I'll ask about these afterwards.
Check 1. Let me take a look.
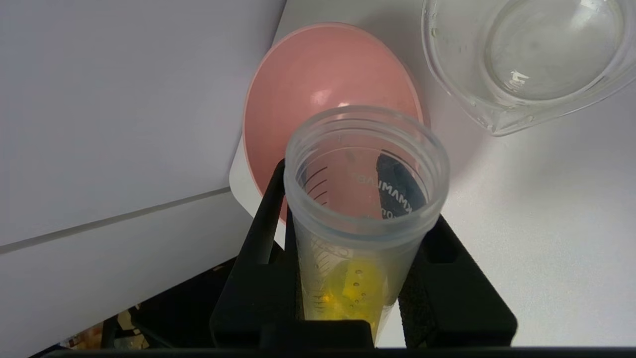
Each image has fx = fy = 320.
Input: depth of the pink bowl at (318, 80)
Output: Roughly 265 millimetres.
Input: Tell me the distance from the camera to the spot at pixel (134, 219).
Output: Roughly 335 millimetres.
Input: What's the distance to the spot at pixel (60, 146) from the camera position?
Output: Roughly 231 millimetres.
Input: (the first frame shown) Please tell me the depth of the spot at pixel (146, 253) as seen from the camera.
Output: Roughly 418 millimetres.
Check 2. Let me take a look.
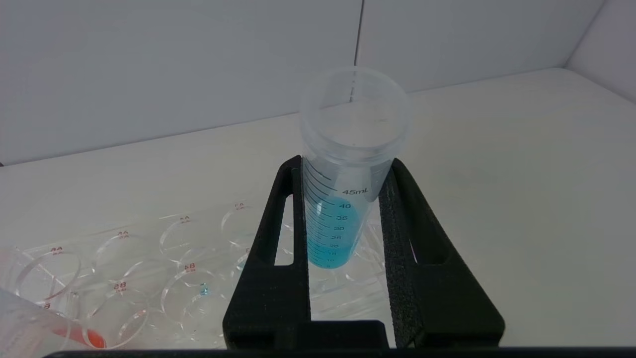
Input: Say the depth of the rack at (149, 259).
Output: Roughly 271 millimetres.
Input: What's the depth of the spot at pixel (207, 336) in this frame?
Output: Roughly 229 millimetres.
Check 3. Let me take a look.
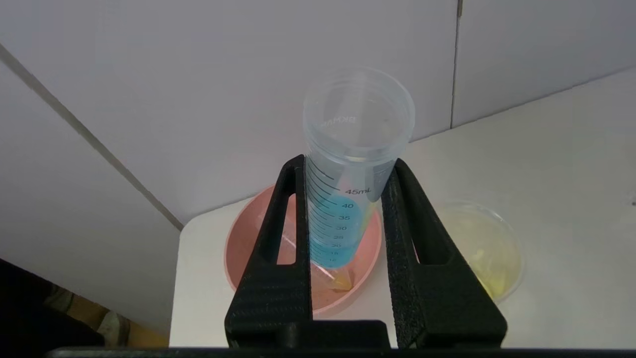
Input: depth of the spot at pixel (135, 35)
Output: Roughly 269 millimetres.
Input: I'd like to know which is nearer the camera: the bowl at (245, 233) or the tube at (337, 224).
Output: The tube.
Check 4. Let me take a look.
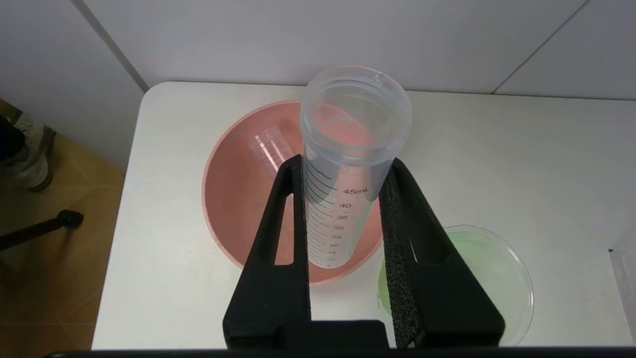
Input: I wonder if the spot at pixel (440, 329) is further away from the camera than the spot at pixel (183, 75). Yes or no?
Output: No.
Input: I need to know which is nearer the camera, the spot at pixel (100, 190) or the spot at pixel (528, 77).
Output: The spot at pixel (528, 77).
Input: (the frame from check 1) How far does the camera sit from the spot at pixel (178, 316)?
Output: Roughly 861 millimetres.
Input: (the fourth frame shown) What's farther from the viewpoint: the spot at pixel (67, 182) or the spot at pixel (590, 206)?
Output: The spot at pixel (67, 182).
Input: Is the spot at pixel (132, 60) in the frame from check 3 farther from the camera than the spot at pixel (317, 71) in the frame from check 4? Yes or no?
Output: No.
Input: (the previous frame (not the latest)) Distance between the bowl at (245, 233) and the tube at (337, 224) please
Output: Roughly 224 millimetres.
